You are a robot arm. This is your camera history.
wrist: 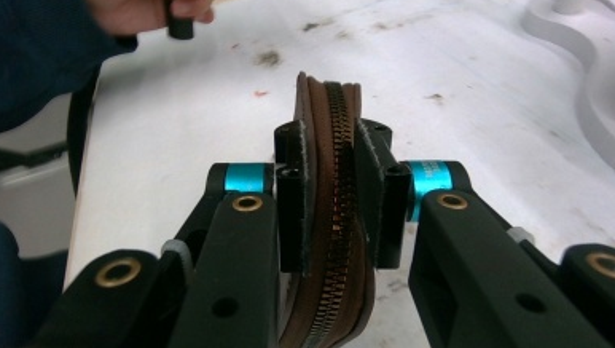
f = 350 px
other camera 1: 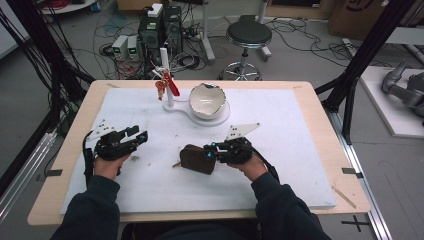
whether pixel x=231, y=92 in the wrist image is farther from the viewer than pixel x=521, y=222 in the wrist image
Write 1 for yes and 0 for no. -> 1
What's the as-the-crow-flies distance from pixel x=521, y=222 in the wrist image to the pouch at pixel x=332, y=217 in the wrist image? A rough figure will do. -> about 12 centimeters
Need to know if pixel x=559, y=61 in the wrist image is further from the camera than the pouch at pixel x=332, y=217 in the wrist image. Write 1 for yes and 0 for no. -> 1
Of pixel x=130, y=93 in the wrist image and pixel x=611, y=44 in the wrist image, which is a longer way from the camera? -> pixel x=130, y=93 in the wrist image
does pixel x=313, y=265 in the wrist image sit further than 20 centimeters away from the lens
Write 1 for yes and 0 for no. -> 0
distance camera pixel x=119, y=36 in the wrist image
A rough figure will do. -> about 30 centimeters
